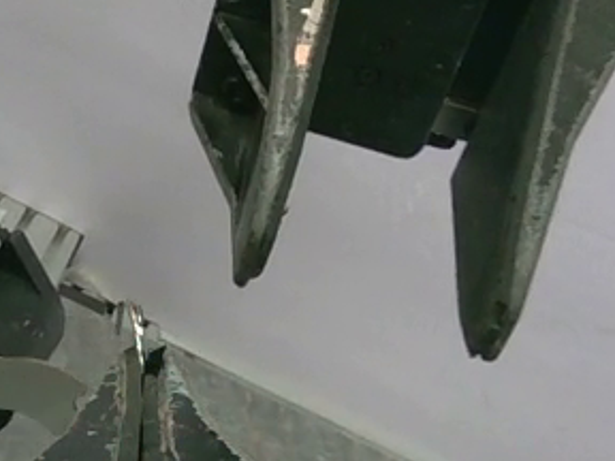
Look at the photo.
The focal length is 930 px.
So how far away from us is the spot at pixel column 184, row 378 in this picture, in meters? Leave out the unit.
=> 0.661
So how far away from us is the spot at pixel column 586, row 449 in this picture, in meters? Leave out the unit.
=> 0.823
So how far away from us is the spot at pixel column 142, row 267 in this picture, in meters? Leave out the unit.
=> 0.743
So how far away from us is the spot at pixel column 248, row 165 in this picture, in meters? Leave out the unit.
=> 0.204
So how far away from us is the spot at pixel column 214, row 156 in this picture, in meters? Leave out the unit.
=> 0.216
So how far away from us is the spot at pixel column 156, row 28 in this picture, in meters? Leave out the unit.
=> 0.652
